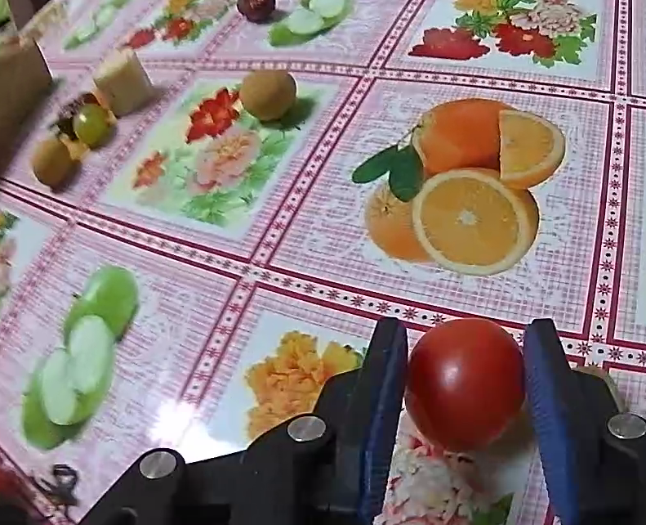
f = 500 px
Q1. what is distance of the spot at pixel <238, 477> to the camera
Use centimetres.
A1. 7.2 cm

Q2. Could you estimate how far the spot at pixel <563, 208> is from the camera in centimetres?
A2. 16.6 cm

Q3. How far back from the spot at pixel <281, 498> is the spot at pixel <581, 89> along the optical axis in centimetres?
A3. 12.7 cm

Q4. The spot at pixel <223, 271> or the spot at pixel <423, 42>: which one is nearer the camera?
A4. the spot at pixel <223, 271>

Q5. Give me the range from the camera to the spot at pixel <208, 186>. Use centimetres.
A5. 22.7 cm

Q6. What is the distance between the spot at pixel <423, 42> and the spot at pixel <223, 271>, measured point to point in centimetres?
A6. 15.7 cm

